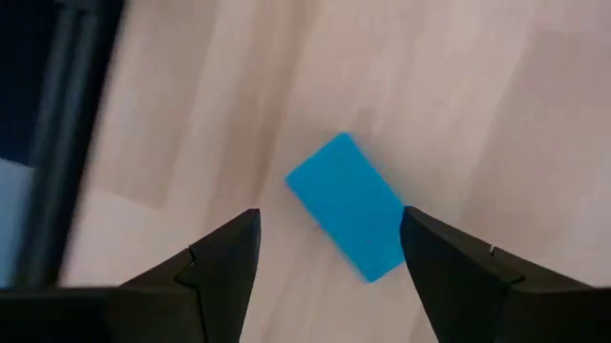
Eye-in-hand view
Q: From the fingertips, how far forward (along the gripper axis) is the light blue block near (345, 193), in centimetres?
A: 2.9 centimetres
